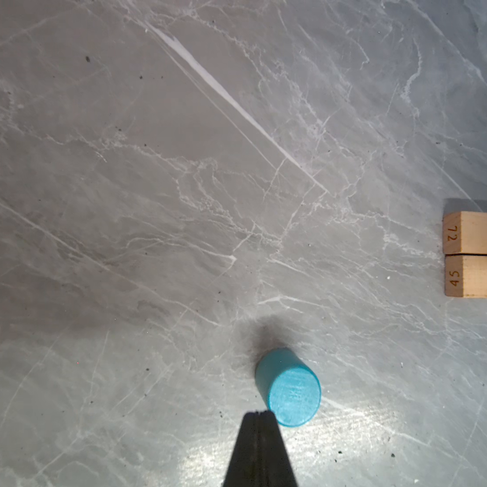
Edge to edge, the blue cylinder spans 0.027 m.
